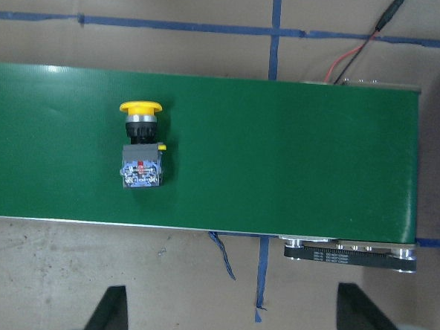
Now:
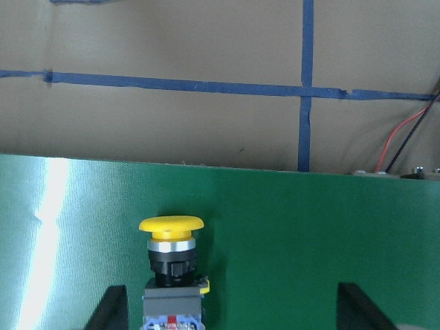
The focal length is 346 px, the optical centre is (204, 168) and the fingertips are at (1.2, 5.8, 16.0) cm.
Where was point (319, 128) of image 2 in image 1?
[284, 59]
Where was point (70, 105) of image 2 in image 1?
[97, 40]
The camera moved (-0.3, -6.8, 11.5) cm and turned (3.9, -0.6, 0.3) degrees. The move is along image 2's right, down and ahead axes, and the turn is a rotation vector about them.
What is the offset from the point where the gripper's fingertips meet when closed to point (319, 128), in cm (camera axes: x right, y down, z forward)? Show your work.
Match in image 1: (284, 59)
Lens distortion: small
With the camera's turn undone = (284, 59) rotated by (-3.9, 0.6, -0.3) degrees = (286, 84)
Disparity in y = 84 - 128 = -44 px
Pixels from centre = 84 - 168 = -84 px
Depth = (focal length × move down - pixels from centre × move ahead) / disparity = (346 × (-6.8) - (-84) × 11.5) / (-44) = (-2352.8 - (-966)) / (-44) = -1386.8 / (-44) = 31.5 cm
Right of the camera = (x - centre x) × depth / focal length = (319 - 204) × 31.5 / 346 = 10.5 cm
Down from the camera = (y - centre y) × depth / focal length = (128 - 168) × 31.5 / 346 = -3.6 cm
From the fingertips = (right, down, depth) - fingertips = (10.5, -3.6, 31.5) - (1.2, 5.8, 16.0) = (9.3, -9.4, 15.5) cm
Between the fingers? no
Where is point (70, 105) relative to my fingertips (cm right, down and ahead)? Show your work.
Match in image 1: (97, 40)
Lens distortion: small
With the camera's turn undone = (97, 40) rotated by (-3.9, 0.6, -0.3) degrees = (103, 67)
Disparity in y = 67 - 105 = -38 px
Pixels from centre = 67 - 168 = -101 px
Depth = (focal length × move down - pixels from centre × move ahead) / disparity = (346 × (-6.8) - (-101) × 11.5) / (-38) = (-2352.8 - (-1161.5)) / (-38) = -1191.3 / (-38) = 31.3 cm
Right of the camera = (x - centre x) × depth / focal length = (70 - 204) × 31.3 / 346 = -12.1 cm
Down from the camera = (y - centre y) × depth / focal length = (105 - 168) × 31.3 / 346 = -5.7 cm
From the fingertips = (right, down, depth) - fingertips = (-12.1, -5.7, 31.3) - (1.2, 5.8, 16.0) = (-13.3, -11.5, 15.3) cm
Between the fingers? no
